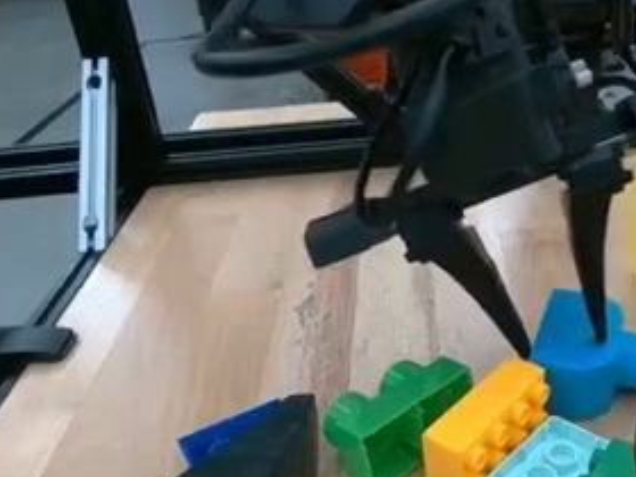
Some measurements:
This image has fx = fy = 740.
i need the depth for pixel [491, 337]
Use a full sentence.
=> The z-distance from the camera to pixel [491, 337] is 387 millimeters.
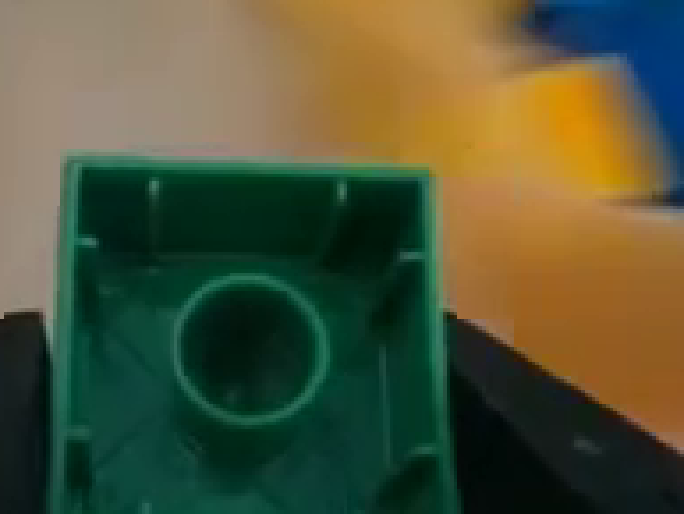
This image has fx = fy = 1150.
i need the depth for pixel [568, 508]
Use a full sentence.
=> The z-distance from the camera to pixel [568, 508] is 75 millimeters.
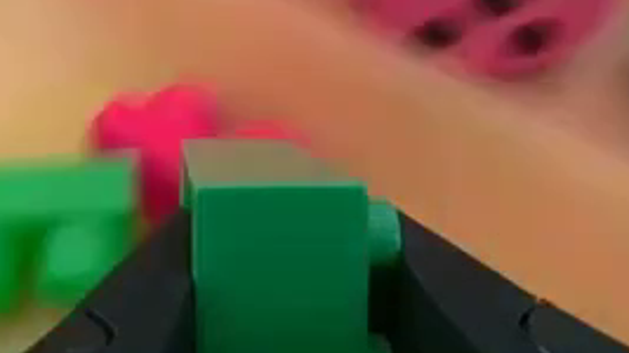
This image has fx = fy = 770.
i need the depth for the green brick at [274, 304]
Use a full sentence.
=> The z-distance from the camera to the green brick at [274, 304] is 86 millimeters.
